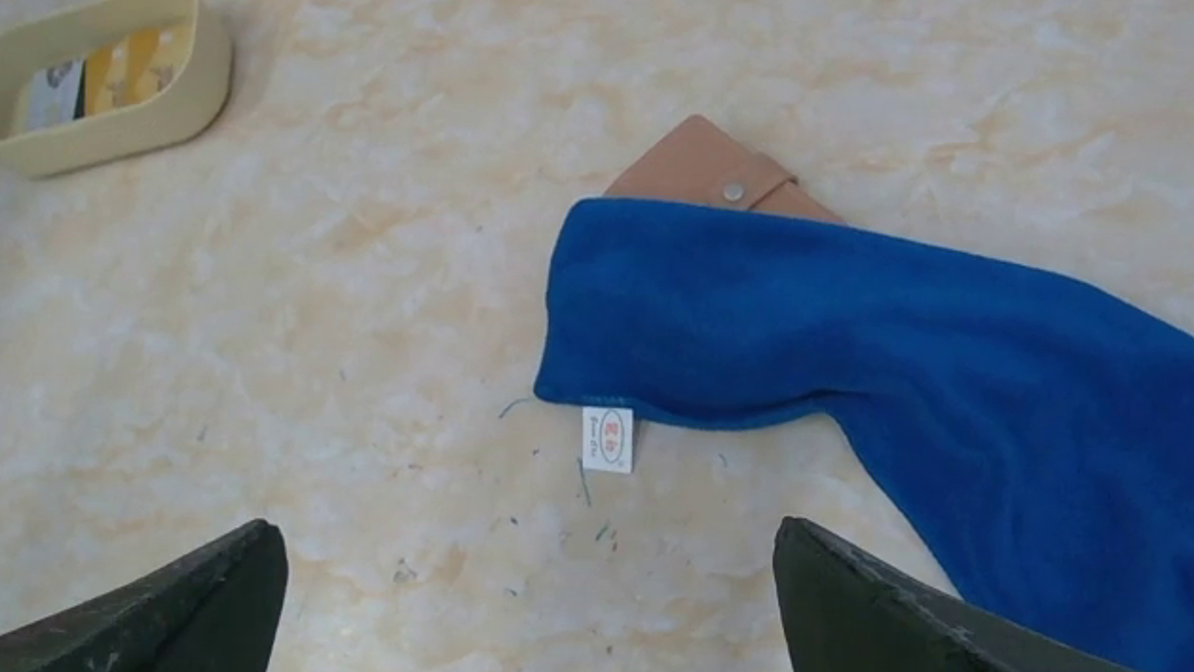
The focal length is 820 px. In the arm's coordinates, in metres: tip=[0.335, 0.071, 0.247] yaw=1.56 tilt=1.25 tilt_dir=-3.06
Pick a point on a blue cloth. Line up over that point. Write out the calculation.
Blue cloth: at (1117, 483)
Where the gripper would land: (682, 653)
Gap right in the image ≈ 0.177 m
Gap up in the image ≈ 0.060 m
Image right, in the arm's axes = (cos(yaw), sin(yaw)) = (cos(1.56), sin(1.56)) = (0.011, 1.000)
Image up, in the arm's axes = (-sin(yaw), cos(yaw)) = (-1.000, 0.011)
Move = gap right × image right + gap up × image up = 0.177 × (0.011, 1.000) + 0.060 × (-1.000, 0.011) = (-0.058, 0.178) m
Goal = tip + move = (0.335, 0.071) + (-0.058, 0.178) = (0.277, 0.249) m
Distance to move = √((-0.058)² + 0.178²) = 0.187 m
Already lined up (within 0.02 m)? 0.187 ≥ 0.02, so no
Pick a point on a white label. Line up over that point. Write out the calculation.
White label: at (608, 424)
Where the gripper would land: (682, 653)
Gap right in the image ≈ -0.028 m
Gap up in the image ≈ 0.107 m
Image right, in the arm's axes = (cos(yaw), sin(yaw)) = (cos(1.56), sin(1.56)) = (0.011, 1.000)
Image up, in the arm's axes = (-sin(yaw), cos(yaw)) = (-1.000, 0.011)
Move = gap right × image right + gap up × image up = -0.028 × (0.011, 1.000) + 0.107 × (-1.000, 0.011) = (-0.107, -0.027) m
Goal = tip + move = (0.335, 0.071) + (-0.107, -0.027) = (0.228, 0.044) m
Distance to move = √((-0.107)² + (-0.027)²) = 0.110 m
Already lined up (within 0.02 m)? 0.110 ≥ 0.02, so no
